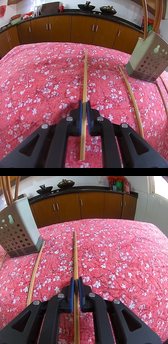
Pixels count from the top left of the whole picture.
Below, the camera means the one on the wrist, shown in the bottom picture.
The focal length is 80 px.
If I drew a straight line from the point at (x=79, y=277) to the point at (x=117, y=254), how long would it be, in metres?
0.106
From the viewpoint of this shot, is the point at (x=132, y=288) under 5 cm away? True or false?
False.
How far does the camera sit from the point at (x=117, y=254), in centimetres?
17.0
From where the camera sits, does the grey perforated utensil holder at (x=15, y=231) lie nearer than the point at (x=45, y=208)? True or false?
True.
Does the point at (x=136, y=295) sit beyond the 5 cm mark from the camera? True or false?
True.
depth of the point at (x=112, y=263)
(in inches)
6.0
